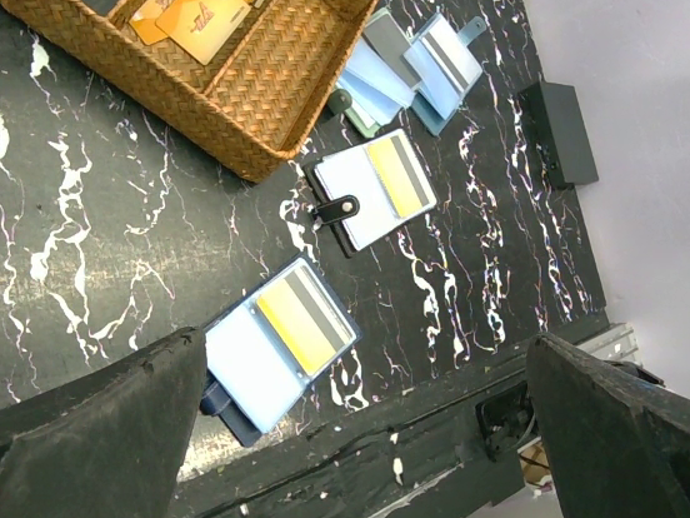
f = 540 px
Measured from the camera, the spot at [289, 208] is 53 centimetres away.
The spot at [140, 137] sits 46 centimetres from the camera.
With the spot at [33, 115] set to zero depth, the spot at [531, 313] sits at 30 centimetres.
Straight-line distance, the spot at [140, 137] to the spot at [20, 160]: 9 centimetres.
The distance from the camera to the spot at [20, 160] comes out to 41 centimetres.
